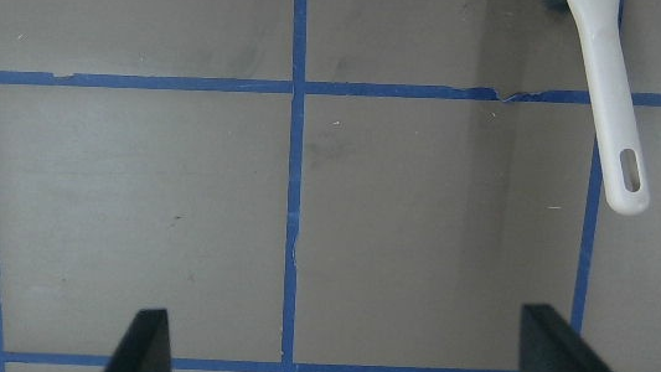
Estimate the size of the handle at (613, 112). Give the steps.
Actual size: about 12.2 cm
Endpoints: (600, 28), (630, 214)
Apparent size = sqrt((630 - 600)^2 + (214 - 28)^2) = 188 px
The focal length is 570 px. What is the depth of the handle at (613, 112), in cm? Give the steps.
Depth = focal length * actual size / apparent size = 570 * 12.2 / 188 = 37.0 cm
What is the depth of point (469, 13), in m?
0.434
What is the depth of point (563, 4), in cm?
43.1
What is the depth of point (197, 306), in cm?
47.8
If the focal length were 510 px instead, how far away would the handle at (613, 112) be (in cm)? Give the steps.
Depth = focal length * actual size / apparent size = 510 * 12.2 / 188 = 33.1 cm
